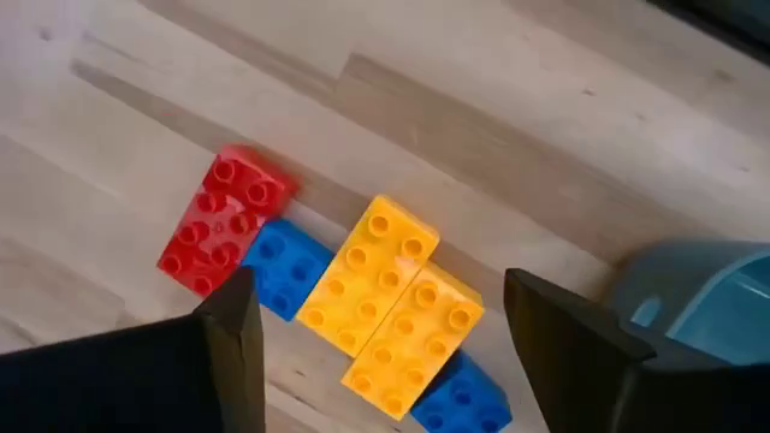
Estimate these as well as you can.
The overall length of the yellow brick located at (391, 242) works out to 6.4 centimetres.
Width-wise, the red block located at (247, 190) comes in at 3.0 centimetres.
The longest visible dimension of the red block located at (247, 190) is 6.5 centimetres.
The Euclidean distance from the red block located at (247, 190) to the yellow brick located at (391, 242) measures 6.3 centimetres.
For the yellow brick located at (391, 242), the width is 3.1 centimetres.
